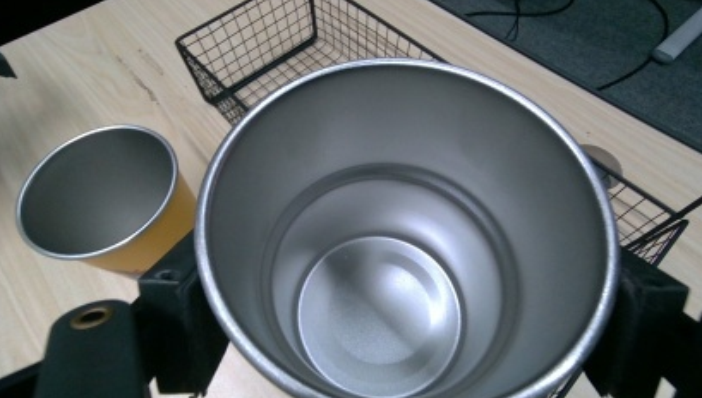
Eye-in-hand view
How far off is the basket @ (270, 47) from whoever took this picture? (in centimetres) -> About 41.9 cm from the camera.
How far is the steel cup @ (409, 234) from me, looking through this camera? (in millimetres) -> It's about 107 mm away.
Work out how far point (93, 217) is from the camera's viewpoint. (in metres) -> The camera is 0.244 m from point (93, 217).
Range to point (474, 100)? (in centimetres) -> I'd say 7.4 cm.
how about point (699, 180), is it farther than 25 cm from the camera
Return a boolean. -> True
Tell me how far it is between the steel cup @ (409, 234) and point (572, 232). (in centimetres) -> It's about 4.8 cm.
